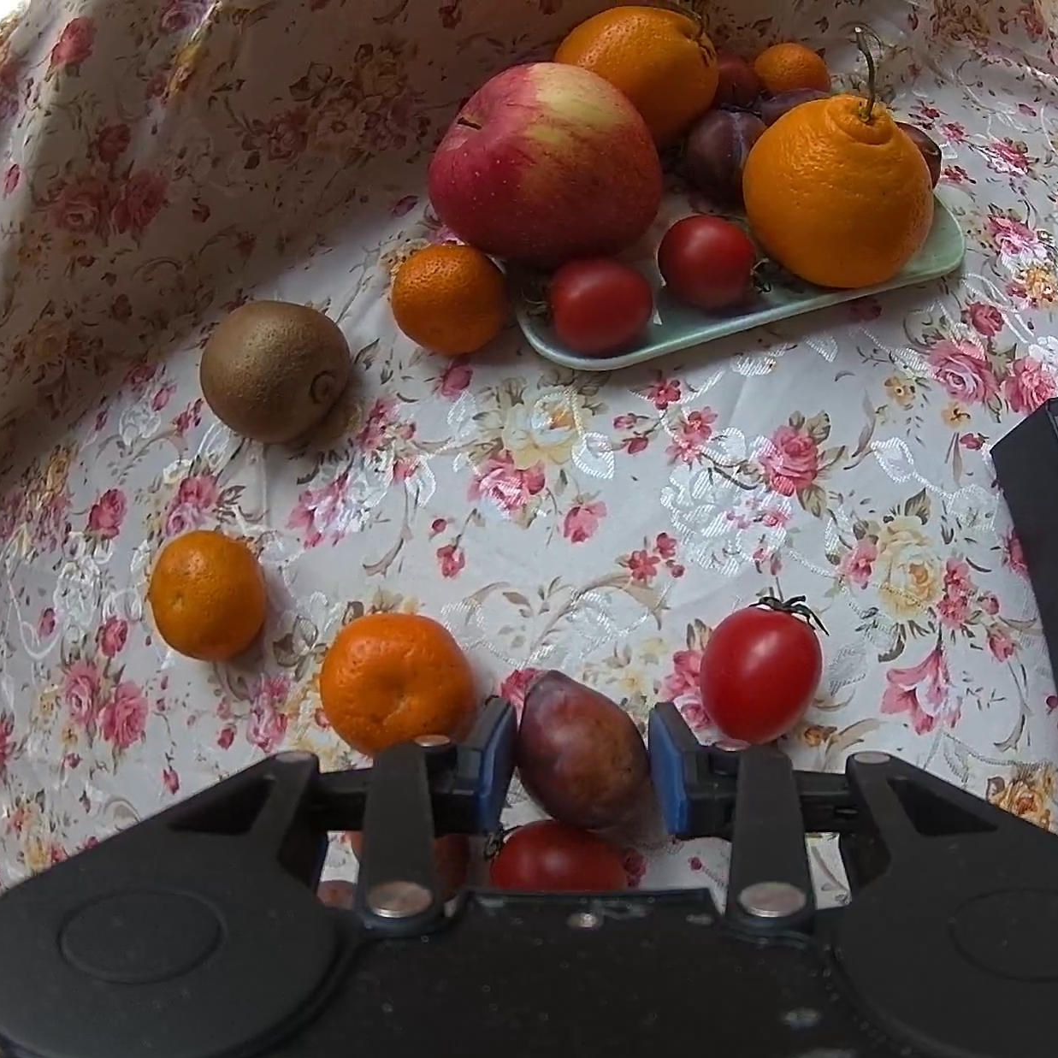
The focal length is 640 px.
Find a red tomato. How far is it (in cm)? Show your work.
Location: (764, 658)
Endpoints: (700, 670), (820, 670)
Span in pixels = 820 - 700 = 120 px
True span ≈ 3.2 cm
Depth = focal length * true span / span in pixels = 640 * 3.2 / 120 = 17.1 cm
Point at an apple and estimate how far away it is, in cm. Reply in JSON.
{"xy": [545, 171], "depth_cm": 16.2}
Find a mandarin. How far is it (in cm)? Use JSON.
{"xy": [393, 673], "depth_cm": 16.0}
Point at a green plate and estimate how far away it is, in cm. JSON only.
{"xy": [678, 326], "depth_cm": 21.1}
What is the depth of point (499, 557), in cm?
19.8
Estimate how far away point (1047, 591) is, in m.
0.17
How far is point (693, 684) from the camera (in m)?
0.18
